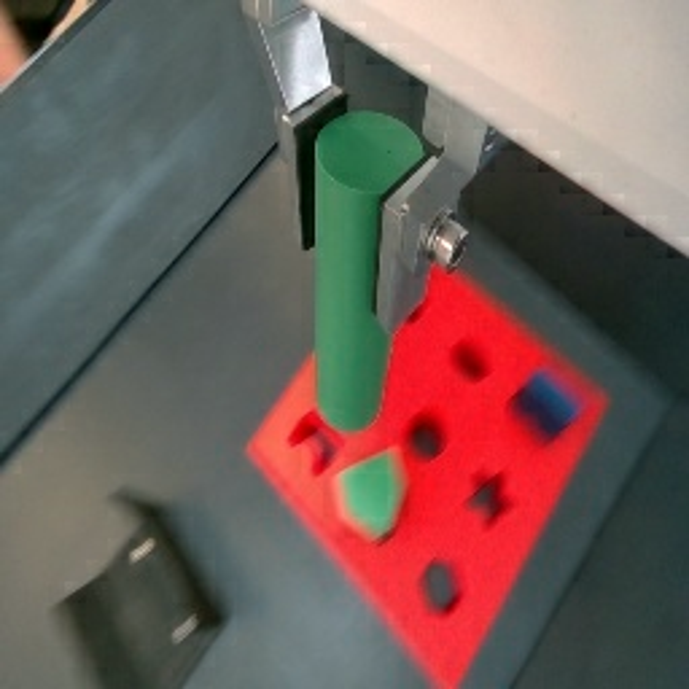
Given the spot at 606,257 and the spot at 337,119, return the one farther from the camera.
The spot at 606,257

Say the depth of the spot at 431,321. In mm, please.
408 mm

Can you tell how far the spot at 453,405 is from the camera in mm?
383 mm

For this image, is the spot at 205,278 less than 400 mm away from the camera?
No

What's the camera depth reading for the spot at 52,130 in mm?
463 mm

